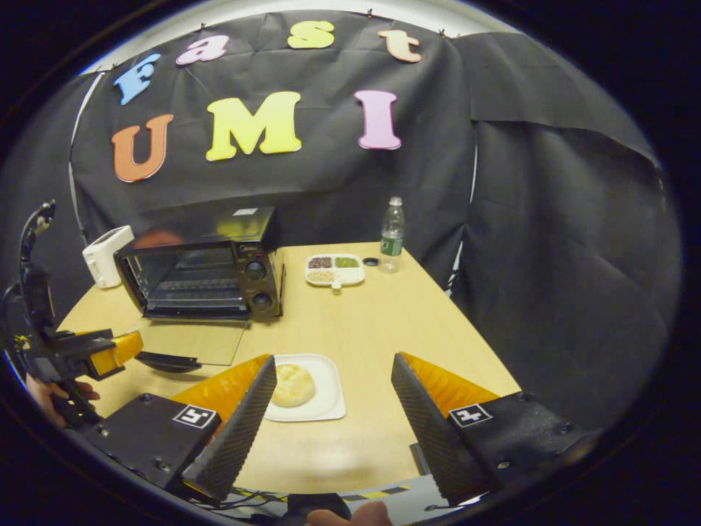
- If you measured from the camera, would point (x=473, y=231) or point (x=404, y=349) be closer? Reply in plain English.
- That's point (x=404, y=349).
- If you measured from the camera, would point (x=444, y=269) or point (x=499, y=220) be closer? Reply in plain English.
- That's point (x=499, y=220).
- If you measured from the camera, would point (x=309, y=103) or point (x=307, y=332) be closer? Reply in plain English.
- That's point (x=307, y=332).
